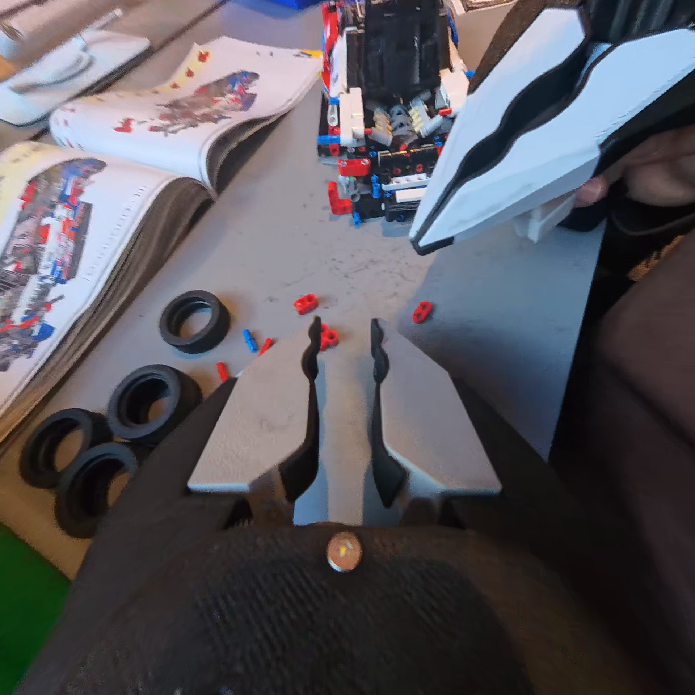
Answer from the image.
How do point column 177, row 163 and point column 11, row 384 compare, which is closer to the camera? point column 11, row 384
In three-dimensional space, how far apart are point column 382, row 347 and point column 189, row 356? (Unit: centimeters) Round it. 15
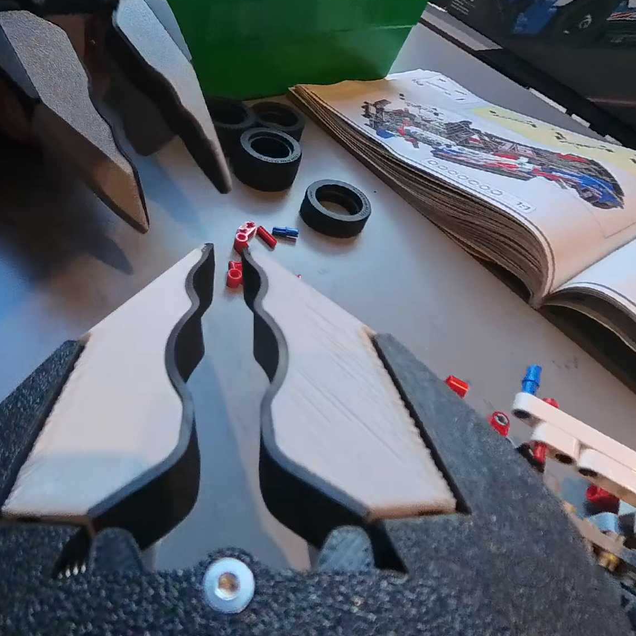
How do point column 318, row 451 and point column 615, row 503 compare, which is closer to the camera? point column 318, row 451
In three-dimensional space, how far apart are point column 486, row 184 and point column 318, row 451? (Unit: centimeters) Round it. 28
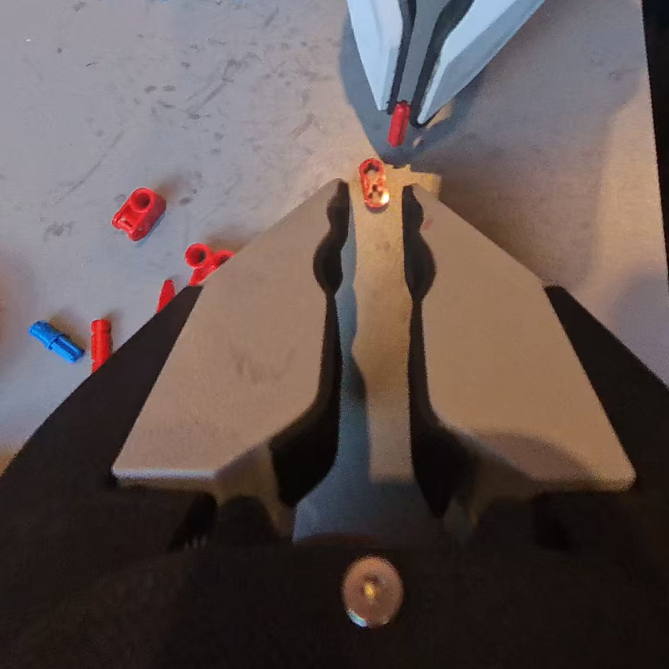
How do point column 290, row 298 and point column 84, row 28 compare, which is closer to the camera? point column 290, row 298
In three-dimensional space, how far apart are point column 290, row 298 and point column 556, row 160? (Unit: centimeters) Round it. 10
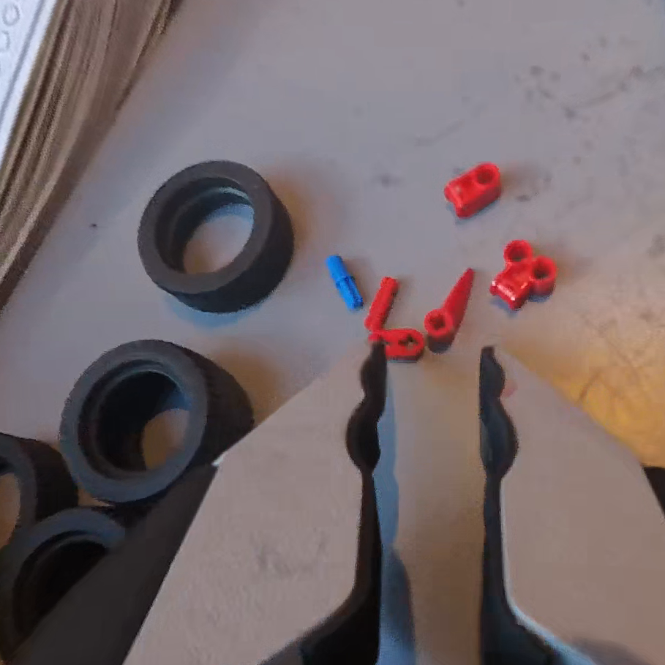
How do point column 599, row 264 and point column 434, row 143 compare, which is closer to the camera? point column 599, row 264
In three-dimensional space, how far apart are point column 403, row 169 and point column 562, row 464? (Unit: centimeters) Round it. 12
